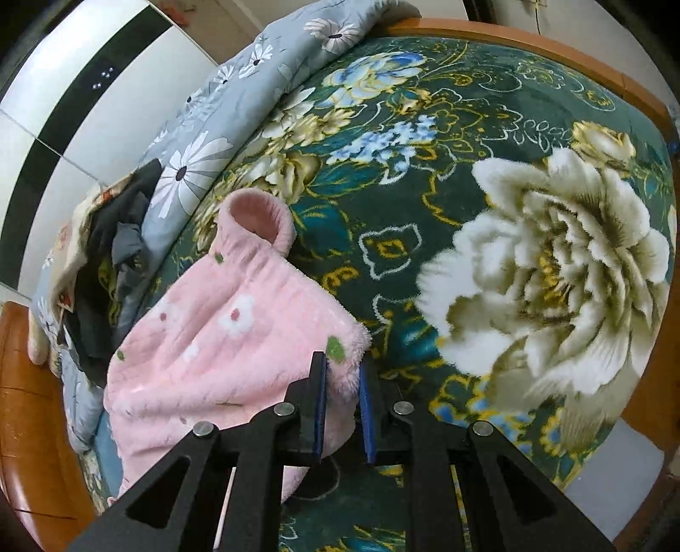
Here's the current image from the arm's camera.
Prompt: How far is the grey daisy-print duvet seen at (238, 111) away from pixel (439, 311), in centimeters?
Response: 45.2 cm

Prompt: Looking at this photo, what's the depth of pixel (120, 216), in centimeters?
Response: 35.4 cm

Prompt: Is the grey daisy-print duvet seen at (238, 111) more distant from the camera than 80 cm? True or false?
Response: false

